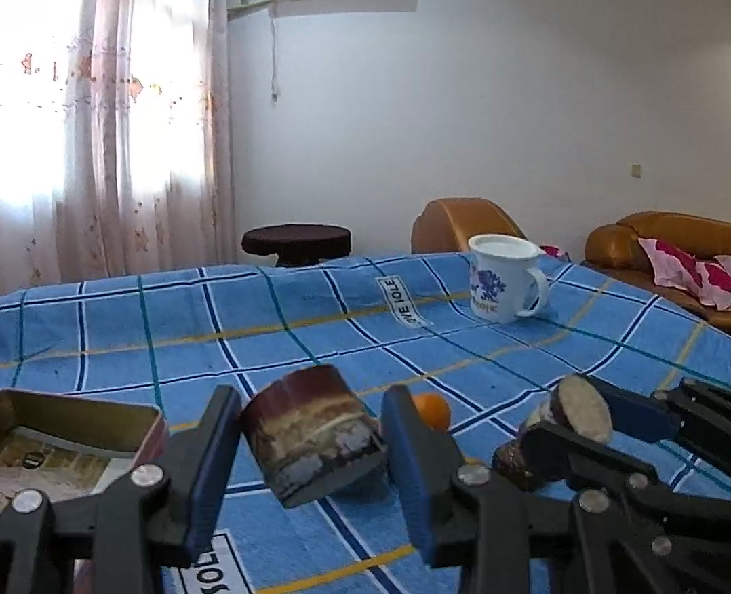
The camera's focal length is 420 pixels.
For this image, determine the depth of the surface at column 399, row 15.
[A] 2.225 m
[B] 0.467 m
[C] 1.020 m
A
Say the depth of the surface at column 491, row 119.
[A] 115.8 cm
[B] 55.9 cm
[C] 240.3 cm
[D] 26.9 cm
C
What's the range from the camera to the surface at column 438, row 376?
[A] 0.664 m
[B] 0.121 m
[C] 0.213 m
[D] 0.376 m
D
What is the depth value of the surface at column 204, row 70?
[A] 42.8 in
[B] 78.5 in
B
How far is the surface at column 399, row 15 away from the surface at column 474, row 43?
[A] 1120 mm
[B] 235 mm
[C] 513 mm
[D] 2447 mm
C
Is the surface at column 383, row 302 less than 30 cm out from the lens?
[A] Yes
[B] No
B
